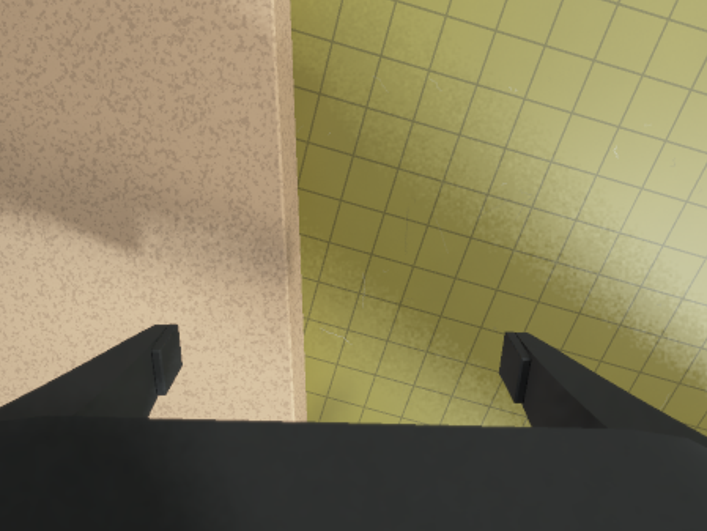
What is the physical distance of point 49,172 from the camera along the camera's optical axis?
0.558 ft

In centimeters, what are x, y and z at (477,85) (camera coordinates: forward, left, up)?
(18.6, -4.1, 5.9)

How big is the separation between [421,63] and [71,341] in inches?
6.08

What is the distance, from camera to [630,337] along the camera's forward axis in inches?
8.41

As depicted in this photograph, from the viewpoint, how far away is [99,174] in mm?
170

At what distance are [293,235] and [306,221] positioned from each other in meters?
0.015

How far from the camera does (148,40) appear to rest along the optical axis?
0.513ft

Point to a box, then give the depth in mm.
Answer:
(88,145), 167 mm

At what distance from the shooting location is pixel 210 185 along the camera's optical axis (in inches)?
6.66

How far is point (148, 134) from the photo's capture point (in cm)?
16.5

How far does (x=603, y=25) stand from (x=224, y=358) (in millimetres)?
165

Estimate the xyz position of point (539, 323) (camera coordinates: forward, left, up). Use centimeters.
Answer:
(21.3, -7.2, -2.3)

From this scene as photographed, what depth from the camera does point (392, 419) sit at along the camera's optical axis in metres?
0.231

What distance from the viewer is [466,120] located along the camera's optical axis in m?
0.190
